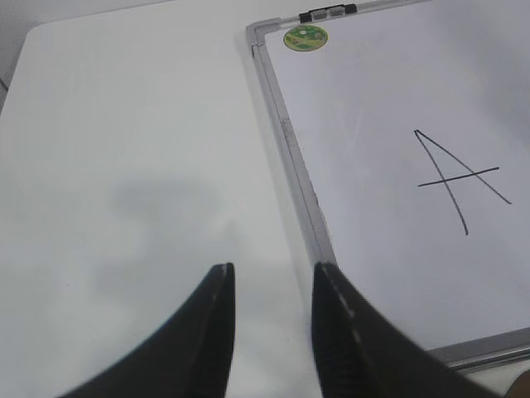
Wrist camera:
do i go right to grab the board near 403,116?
yep

